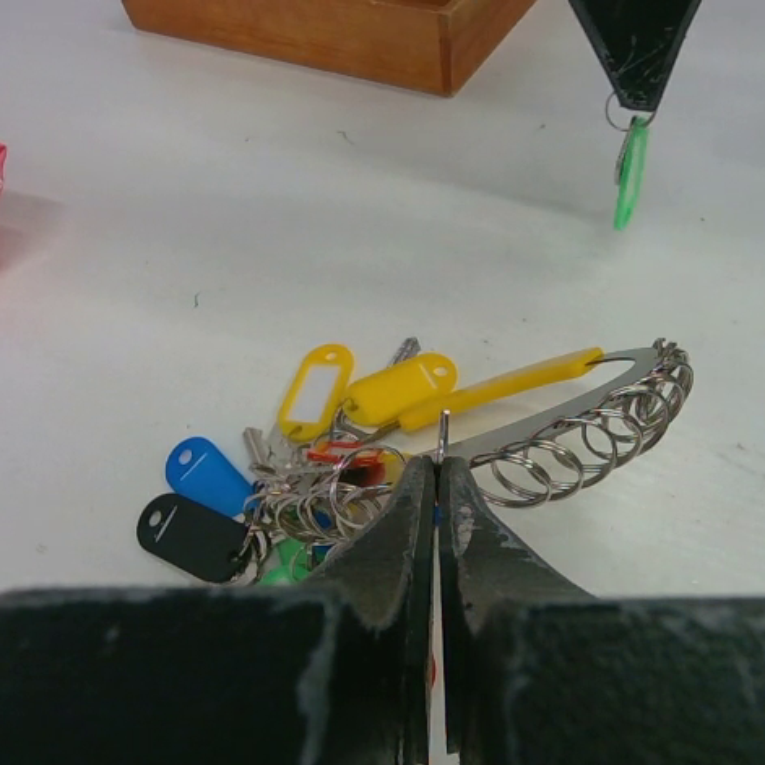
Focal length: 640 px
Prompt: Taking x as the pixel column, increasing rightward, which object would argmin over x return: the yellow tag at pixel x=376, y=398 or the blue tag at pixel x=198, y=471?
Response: the blue tag

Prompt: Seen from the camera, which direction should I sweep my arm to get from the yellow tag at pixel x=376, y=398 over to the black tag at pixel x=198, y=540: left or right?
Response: left

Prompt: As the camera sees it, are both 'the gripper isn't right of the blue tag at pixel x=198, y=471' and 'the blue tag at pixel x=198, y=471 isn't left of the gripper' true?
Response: no

